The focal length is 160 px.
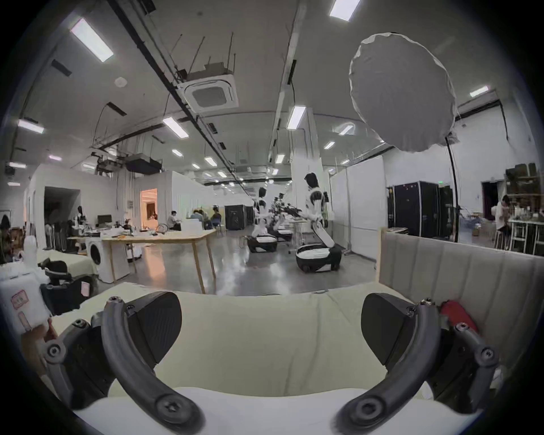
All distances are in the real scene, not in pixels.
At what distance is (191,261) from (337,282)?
9.811ft

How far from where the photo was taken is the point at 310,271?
2332 mm

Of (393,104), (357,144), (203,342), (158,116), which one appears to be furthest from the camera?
(357,144)

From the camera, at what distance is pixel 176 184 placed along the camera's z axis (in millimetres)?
6382

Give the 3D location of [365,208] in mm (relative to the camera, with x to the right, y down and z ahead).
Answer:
(1681, -174, 2566)

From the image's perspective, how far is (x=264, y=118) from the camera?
20.174 feet

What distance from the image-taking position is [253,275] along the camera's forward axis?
2409mm

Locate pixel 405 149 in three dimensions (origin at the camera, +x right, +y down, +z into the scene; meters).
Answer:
(0.954, -0.488, 0.817)

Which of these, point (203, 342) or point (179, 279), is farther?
point (179, 279)

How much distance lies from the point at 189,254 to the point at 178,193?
13.052 feet

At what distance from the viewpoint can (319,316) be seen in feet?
2.174

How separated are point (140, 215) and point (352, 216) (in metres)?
8.372

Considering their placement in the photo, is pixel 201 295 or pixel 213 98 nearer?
pixel 201 295

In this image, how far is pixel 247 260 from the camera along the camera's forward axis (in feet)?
10.648

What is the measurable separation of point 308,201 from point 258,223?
1616mm

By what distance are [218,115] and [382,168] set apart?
632.9cm

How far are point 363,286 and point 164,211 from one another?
7.452 meters

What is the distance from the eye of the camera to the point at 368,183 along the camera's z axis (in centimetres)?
242.8

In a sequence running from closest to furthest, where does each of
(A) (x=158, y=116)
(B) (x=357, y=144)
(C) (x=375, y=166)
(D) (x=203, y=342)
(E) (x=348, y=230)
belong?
(D) (x=203, y=342) < (C) (x=375, y=166) < (E) (x=348, y=230) < (A) (x=158, y=116) < (B) (x=357, y=144)

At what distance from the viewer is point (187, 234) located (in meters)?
1.793

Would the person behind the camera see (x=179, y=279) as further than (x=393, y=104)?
Yes

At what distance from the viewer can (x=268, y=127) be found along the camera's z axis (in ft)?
22.648

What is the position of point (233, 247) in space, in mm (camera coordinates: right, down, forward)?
(-1134, 867, 4555)
